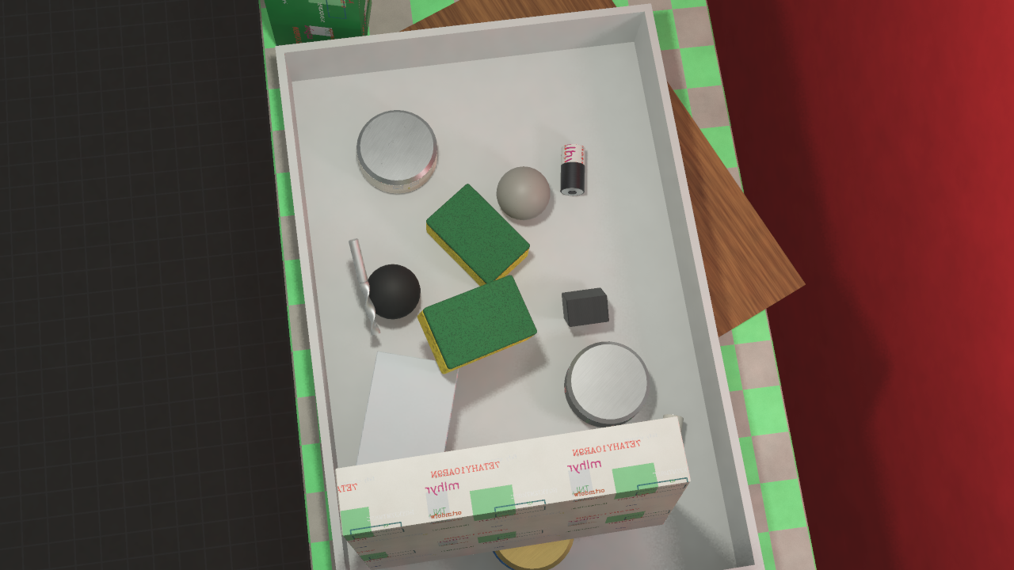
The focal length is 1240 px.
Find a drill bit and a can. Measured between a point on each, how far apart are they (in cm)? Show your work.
Drill bit: at (364, 283), depth ≈ 124.6 cm
Can: at (397, 151), depth ≈ 130.6 cm
Difference across the image ≈ 14.1 cm
Depth difference = 130.6 - 124.6 = 6.0 cm
Total distance = √(difference across the image² + depth difference²) = √(14.1² + 6.0²) = 15.3 cm
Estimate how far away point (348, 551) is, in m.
1.231
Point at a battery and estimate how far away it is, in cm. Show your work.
Location: (573, 169)
Edges: (572, 195), (573, 144)
Span in pixels = √((573 - 572)² + (195 - 144)²) = 51 px
True span ≈ 5.5 cm
Distance from the camera = focal length · true span / span in pixels = 1240 · 5.5 / 51 = 133.7 cm
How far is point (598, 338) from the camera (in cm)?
130.2
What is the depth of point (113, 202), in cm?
221.9
